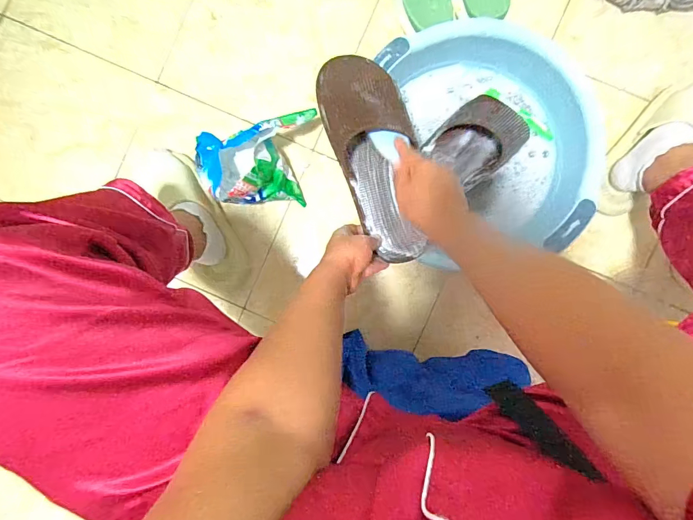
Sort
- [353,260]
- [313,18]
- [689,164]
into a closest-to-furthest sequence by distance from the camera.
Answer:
[353,260], [689,164], [313,18]

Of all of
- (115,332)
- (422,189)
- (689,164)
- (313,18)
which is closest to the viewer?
(115,332)

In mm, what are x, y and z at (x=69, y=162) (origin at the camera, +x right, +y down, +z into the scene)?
(-515, -183, 731)

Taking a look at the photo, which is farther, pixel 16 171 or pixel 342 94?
pixel 16 171

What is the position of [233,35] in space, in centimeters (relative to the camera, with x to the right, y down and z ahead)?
(-20.3, -40.4, 70.7)

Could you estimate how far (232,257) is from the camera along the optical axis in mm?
696

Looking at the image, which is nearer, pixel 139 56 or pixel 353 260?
pixel 353 260

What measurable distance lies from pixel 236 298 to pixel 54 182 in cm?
42.6

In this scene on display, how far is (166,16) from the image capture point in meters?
0.69

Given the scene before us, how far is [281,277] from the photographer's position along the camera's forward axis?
724 mm

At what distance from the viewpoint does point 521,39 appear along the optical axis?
591mm

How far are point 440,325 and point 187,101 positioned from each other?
61.7 centimetres

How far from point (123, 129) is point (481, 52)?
24.65 inches

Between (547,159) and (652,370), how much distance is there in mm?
496

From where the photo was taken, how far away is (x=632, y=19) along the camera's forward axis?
2.220 ft

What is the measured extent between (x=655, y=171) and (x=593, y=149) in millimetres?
111

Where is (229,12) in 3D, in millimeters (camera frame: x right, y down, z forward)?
(-206, -438, 693)

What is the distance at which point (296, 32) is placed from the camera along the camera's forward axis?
2.293 feet

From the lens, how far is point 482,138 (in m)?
0.64

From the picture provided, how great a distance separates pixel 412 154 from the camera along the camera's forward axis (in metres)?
0.47

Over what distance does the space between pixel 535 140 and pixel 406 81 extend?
0.23 metres

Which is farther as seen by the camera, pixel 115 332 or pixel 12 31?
pixel 12 31

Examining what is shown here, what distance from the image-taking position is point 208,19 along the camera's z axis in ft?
2.28
